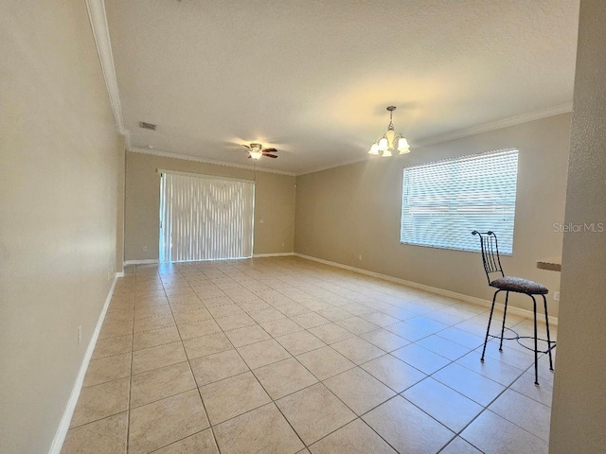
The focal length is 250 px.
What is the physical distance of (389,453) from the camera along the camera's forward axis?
131 centimetres

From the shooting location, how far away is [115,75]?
264cm

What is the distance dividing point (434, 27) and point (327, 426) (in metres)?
2.79

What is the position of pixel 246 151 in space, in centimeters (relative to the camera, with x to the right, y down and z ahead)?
(-125, -167, 562)

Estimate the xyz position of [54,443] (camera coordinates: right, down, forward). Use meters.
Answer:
(-1.21, 1.05, 1.23)

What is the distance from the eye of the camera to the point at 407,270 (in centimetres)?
473

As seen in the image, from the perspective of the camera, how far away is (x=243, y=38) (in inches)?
81.3

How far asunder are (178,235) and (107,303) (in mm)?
3107

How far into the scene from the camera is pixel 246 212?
7.14 metres

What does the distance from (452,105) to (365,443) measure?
11.3 feet

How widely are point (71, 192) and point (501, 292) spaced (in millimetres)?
4808

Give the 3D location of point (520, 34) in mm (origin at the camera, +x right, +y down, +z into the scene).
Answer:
(1628, -1444, 1896)

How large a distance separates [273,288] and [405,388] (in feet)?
9.13

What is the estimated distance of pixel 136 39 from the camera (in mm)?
2111

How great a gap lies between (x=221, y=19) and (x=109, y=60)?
1.29 metres

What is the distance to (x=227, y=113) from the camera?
11.6 ft

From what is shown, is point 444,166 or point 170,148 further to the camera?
point 170,148

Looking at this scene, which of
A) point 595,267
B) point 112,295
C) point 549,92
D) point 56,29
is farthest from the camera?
point 112,295

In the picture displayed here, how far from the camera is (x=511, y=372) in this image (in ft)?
6.82

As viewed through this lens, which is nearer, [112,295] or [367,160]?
[112,295]

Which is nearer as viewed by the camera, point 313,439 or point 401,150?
point 313,439

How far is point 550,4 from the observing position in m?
1.63

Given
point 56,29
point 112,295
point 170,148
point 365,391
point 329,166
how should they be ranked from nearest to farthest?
point 56,29
point 365,391
point 112,295
point 170,148
point 329,166
